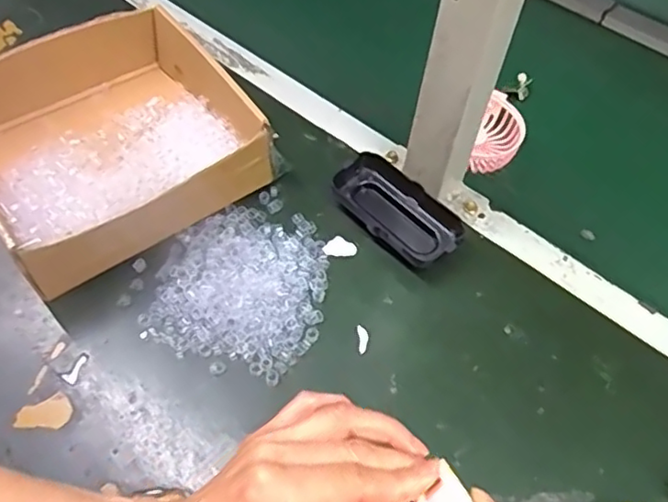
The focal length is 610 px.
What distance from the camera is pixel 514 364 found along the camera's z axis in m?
0.438

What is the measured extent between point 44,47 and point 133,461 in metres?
0.350

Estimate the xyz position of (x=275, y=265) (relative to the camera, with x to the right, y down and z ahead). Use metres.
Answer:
(-0.043, 0.010, 0.453)

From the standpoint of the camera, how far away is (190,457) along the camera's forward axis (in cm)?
39.7

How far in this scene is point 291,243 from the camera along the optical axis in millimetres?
471

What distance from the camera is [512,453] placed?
406 mm

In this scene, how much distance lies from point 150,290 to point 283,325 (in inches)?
4.06

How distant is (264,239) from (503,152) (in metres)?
0.242

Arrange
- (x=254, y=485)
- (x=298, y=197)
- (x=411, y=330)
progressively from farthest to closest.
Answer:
(x=298, y=197) → (x=411, y=330) → (x=254, y=485)

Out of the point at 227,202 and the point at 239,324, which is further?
the point at 227,202

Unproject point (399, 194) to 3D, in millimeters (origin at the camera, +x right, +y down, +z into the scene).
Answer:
(54, -48, 504)

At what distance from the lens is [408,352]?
441mm

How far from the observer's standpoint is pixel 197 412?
412 mm

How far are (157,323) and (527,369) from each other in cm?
26.2

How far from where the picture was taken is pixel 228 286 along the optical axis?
44.0 cm

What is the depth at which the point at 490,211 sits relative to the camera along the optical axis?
20.40 inches

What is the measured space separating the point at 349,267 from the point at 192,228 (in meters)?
0.127

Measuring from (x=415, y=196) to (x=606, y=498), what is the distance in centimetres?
24.3

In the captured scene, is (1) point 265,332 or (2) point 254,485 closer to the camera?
(2) point 254,485

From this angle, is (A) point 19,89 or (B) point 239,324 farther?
(A) point 19,89

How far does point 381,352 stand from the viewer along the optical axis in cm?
44.0

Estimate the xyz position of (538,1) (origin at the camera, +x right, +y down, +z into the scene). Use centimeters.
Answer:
(24.3, -29.7, 70.7)

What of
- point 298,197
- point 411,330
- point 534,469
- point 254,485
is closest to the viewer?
point 254,485
